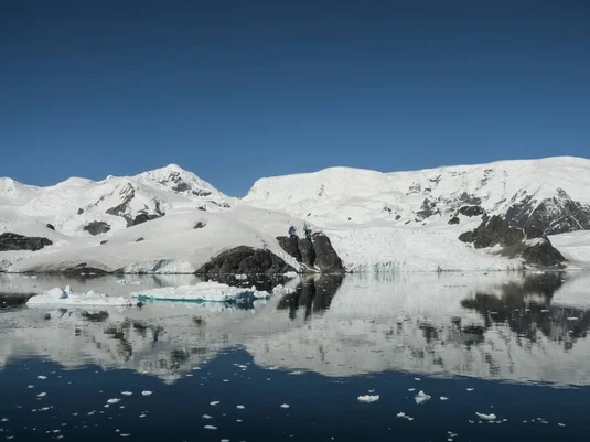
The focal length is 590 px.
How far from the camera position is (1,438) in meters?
13.2

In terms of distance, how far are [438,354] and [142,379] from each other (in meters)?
11.0

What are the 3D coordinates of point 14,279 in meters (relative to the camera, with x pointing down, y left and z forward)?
(7.02, 33.57, 70.53)

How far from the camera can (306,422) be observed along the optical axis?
14420 millimetres

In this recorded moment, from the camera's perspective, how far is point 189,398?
1649cm

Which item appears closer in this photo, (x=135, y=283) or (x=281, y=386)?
(x=281, y=386)

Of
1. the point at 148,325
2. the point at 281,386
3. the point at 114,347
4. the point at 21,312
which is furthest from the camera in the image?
the point at 21,312

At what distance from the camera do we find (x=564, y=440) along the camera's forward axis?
43.2 ft

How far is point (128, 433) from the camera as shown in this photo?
44.4 ft

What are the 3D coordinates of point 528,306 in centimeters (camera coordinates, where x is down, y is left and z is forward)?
(569, -1544, 3883)

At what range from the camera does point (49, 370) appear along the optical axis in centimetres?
1958

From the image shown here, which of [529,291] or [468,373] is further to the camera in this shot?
[529,291]

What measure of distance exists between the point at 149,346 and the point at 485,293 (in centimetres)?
3463

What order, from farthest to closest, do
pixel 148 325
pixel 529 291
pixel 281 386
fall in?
pixel 529 291 > pixel 148 325 > pixel 281 386

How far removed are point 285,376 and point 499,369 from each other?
7.28m

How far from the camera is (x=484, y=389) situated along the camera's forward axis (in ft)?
57.0

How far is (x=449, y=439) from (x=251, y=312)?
23764 millimetres

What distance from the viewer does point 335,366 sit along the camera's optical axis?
67.0ft

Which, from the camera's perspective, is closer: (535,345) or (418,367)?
(418,367)

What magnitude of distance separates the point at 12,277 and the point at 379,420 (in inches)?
2842

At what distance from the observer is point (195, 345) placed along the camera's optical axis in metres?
24.3

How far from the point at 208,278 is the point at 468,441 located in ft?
201

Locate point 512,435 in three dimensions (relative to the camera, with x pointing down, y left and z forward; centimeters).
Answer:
(494, -499, 1350)
